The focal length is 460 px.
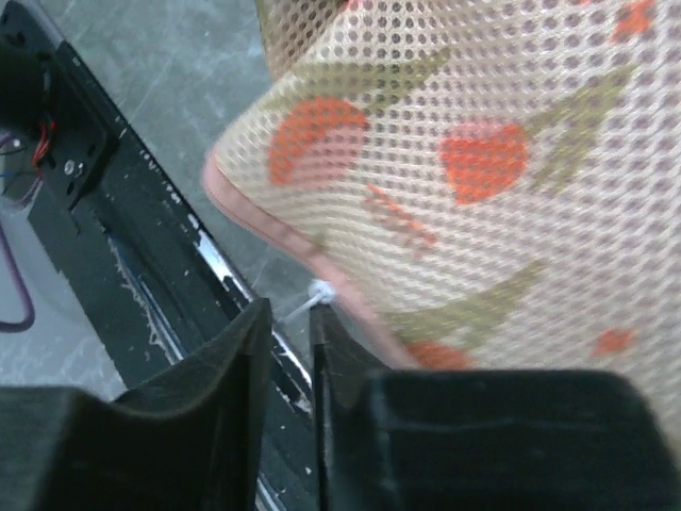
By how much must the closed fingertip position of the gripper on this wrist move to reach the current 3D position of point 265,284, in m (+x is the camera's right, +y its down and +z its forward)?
(-0.024, -0.002, 0.097)

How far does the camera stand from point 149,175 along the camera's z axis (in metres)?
0.29

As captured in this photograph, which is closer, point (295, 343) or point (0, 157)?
point (295, 343)

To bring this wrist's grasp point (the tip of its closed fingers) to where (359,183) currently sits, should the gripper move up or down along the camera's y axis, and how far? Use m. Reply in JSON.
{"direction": "up", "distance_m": 0.036}

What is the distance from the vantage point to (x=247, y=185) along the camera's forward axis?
0.406 feet

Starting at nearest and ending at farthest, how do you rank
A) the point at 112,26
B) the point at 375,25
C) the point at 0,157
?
the point at 375,25, the point at 112,26, the point at 0,157

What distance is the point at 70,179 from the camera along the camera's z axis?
31.9cm

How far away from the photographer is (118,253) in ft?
0.97

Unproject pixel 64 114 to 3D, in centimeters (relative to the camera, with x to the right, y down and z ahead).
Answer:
(-20.3, -10.4, 32.3)

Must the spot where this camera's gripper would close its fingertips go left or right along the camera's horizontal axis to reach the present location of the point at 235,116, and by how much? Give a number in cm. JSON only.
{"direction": "left", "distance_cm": 4.4}

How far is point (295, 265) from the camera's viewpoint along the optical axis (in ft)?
0.78

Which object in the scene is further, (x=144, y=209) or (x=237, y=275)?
(x=144, y=209)

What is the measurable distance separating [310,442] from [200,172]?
0.535ft

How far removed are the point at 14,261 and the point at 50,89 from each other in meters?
0.14

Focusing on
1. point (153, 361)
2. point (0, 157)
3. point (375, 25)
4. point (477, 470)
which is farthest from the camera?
point (0, 157)

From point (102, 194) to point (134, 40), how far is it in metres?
0.11

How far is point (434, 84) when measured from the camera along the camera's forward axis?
0.11m

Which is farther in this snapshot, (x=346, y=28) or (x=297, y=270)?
(x=297, y=270)

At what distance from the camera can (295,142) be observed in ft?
0.38

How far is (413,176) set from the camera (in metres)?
0.11

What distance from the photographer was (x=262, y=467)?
0.790 ft

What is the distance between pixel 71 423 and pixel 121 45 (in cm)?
34.7

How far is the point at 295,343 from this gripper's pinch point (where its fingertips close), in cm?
9.1

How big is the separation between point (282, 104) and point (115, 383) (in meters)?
0.26

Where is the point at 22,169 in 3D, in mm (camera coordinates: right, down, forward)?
(-259, -70, 356)

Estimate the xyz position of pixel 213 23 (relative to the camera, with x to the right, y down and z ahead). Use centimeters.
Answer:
(-7.6, -13.8, 26.8)

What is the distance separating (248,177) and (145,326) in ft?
0.65
